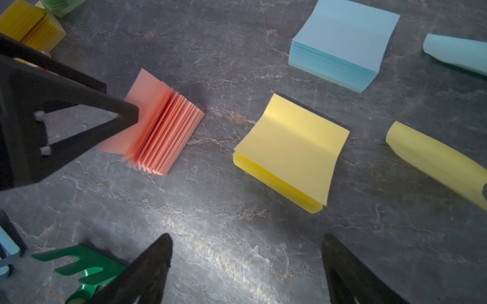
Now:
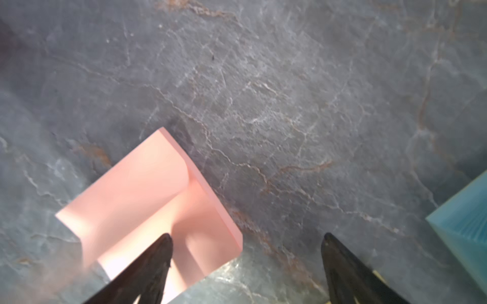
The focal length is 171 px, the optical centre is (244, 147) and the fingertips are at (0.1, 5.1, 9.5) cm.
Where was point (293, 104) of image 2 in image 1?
[210, 47]
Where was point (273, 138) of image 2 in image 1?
[206, 64]
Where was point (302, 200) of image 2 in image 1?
[228, 84]
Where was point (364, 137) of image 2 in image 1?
[246, 45]
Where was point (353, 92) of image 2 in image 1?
[233, 31]
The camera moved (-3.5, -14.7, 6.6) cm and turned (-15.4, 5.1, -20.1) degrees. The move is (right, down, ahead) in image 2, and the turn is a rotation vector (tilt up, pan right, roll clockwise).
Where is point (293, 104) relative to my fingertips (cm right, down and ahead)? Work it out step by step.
Match in image 1: (210, 47)
Lens distortion: small
With the camera's turn undone = (210, 47) rotated by (15.4, -5.1, 20.1) degrees = (240, -41)
Parallax in y = -41 - 104 = -145 px
Pixels from centre = -41 - 147 = -188 px
Depth = (focal length · move down - pixels from centre · move ahead) / parallax = (171 · (-14.7) - (-188) · 6.6) / (-145) = (-2513.7 - (-1240.8)) / (-145) = -1272.9 / (-145) = 8.8 cm
Right of the camera = (x - centre x) · depth / focal length = (293 - 244) · 8.8 / 171 = 2.5 cm
Down from the camera = (y - centre y) · depth / focal length = (104 - 147) · 8.8 / 171 = -2.2 cm
From the fingertips = (right, down, depth) - fingertips = (2.5, -2.2, 8.8) - (0.1, 5.1, 9.5) = (2.4, -7.3, -0.7) cm
Between the fingers? no
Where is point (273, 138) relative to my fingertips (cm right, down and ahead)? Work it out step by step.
Match in image 1: (206, 64)
Lens distortion: small
With the camera's turn undone = (206, 64) rotated by (15.4, -5.1, 20.1) degrees = (228, -19)
Parallax in y = -19 - 138 = -157 px
Pixels from centre = -19 - 147 = -166 px
Depth = (focal length · move down - pixels from centre · move ahead) / parallax = (171 · (-14.7) - (-166) · 6.6) / (-157) = (-2513.7 - (-1095.6)) / (-157) = -1418.1 / (-157) = 9.0 cm
Right of the camera = (x - centre x) · depth / focal length = (273 - 244) · 9.0 / 171 = 1.5 cm
Down from the camera = (y - centre y) · depth / focal length = (138 - 147) · 9.0 / 171 = -0.5 cm
From the fingertips = (right, down, depth) - fingertips = (1.5, -0.5, 9.0) - (0.1, 5.1, 9.5) = (1.4, -5.6, -0.5) cm
Between the fingers? no
